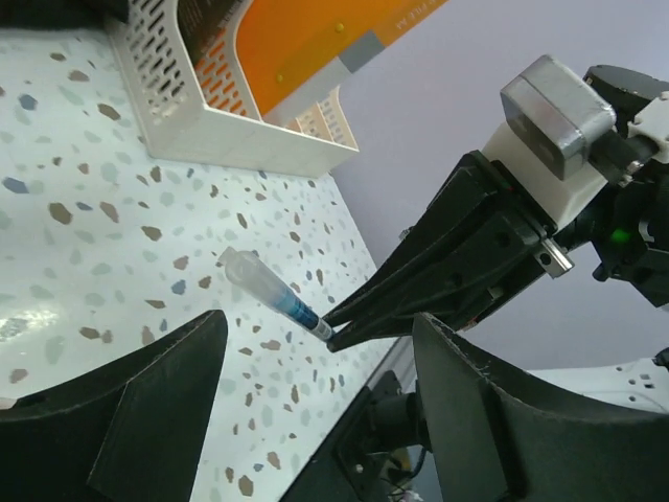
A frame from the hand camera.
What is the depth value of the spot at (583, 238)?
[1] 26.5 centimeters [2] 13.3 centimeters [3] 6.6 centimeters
[1] 26.5 centimeters
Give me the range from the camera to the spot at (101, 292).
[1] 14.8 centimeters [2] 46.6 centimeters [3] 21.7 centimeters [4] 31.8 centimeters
[4] 31.8 centimeters
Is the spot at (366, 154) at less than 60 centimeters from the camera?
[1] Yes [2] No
[2] No
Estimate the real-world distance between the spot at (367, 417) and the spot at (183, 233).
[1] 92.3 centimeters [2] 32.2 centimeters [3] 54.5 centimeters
[2] 32.2 centimeters
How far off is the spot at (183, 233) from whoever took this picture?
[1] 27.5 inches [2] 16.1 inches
[2] 16.1 inches
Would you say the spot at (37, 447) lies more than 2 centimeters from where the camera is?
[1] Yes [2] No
[1] Yes
